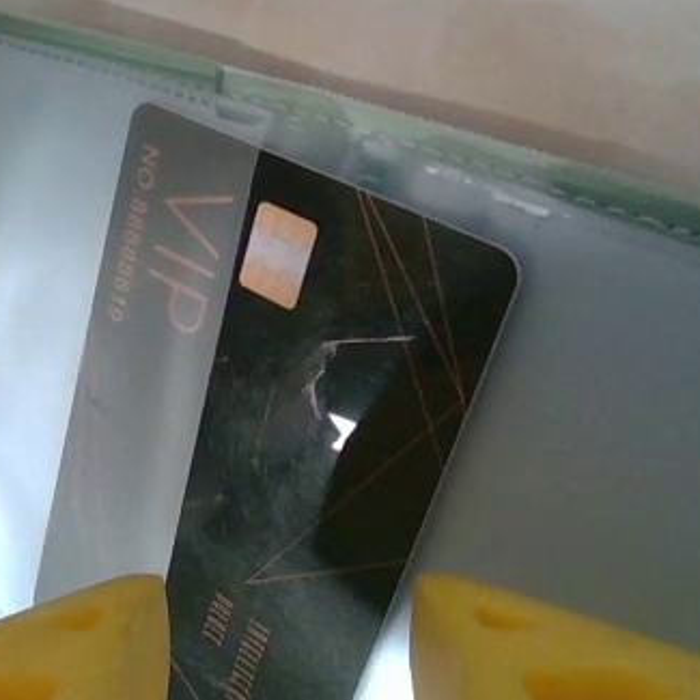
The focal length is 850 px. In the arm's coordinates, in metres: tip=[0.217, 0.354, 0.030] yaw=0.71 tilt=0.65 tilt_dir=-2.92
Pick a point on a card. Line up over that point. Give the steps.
Card: at (328, 395)
Going straight down, the gripper lands at: (359, 559)
Gap right in the image ≈ -0.004 m
Gap up in the image ≈ 0.020 m
Image right, in the arm's axes = (cos(yaw), sin(yaw)) = (cos(0.71), sin(0.71)) = (0.758, 0.652)
Image up, in the arm's axes = (-sin(yaw), cos(yaw)) = (-0.652, 0.758)
Move = gap right * image right + gap up * image up = -0.004 * (0.758, 0.652) + 0.020 * (-0.652, 0.758) = (-0.016, 0.013) m
Goal = tip + move = (0.217, 0.354) + (-0.016, 0.013) = (0.201, 0.367) m
Distance to move = sqrt((-0.016)^2 + 0.013^2) = 0.021 m
Lined up already (within 0.02 m)? 0.021 >= 0.02, so no
